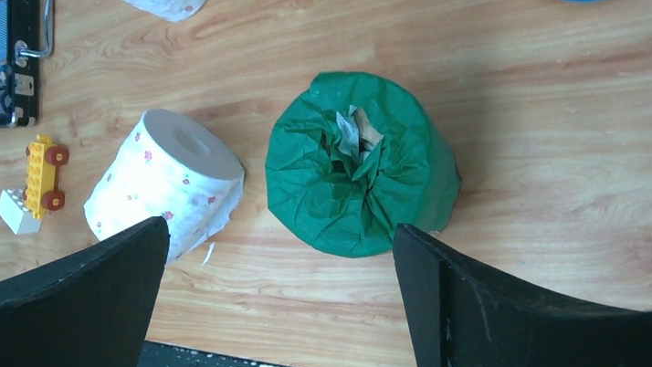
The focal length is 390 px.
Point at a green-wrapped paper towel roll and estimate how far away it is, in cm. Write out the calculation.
Position in the image: (364, 176)
Edge pixels: (300, 239), (421, 107)
Apparent size = √((421 − 300)² + (239 − 107)²) = 179 px
Actual size ≈ 10.6 cm
Distance from the camera = focal length × actual size ÷ apparent size = 390 × 10.6 ÷ 179 = 23.1 cm
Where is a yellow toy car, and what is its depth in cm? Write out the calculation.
Position in the image: (47, 154)
Edge pixels: (43, 216), (48, 136)
Apparent size = √((48 − 43)² + (216 − 136)²) = 80 px
Actual size ≈ 11.4 cm
Distance from the camera = focal length × actual size ÷ apparent size = 390 × 11.4 ÷ 80 = 55.6 cm
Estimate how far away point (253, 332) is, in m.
0.41
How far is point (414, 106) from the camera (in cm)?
21.8
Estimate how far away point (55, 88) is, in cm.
56.6
